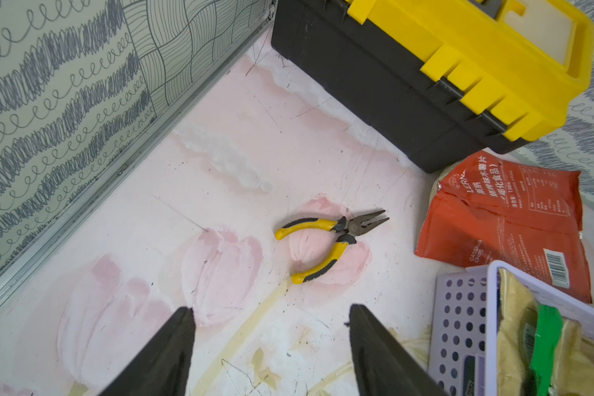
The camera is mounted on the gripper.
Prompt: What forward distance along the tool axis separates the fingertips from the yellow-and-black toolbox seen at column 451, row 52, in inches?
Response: The yellow-and-black toolbox seen at column 451, row 52: 8.2 inches.

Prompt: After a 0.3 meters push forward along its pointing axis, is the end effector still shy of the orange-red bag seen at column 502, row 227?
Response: No.

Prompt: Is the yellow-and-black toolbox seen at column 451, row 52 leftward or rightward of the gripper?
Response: Going by the photo, right.

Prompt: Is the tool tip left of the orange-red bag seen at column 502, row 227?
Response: Yes.

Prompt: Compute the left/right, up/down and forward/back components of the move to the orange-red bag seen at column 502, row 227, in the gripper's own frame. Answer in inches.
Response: Go 13.0 inches right, 4.6 inches down and 8.4 inches forward.

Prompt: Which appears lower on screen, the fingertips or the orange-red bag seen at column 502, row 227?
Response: The fingertips are lower in the photo.

